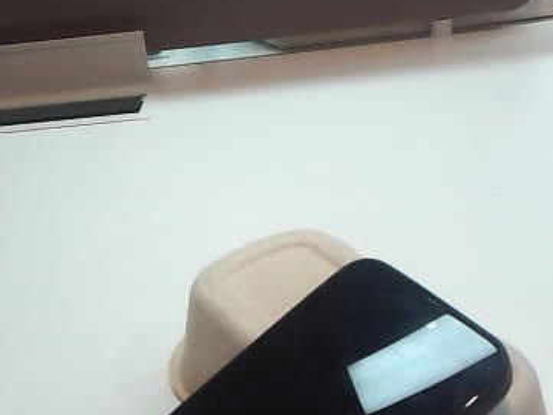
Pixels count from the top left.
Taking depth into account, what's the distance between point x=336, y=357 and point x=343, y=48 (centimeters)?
59.2

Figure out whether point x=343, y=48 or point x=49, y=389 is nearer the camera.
point x=49, y=389

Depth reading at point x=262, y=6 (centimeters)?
75.9

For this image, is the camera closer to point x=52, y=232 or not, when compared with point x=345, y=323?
no

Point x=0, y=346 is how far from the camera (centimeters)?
37.1

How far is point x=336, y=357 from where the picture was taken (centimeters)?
24.4

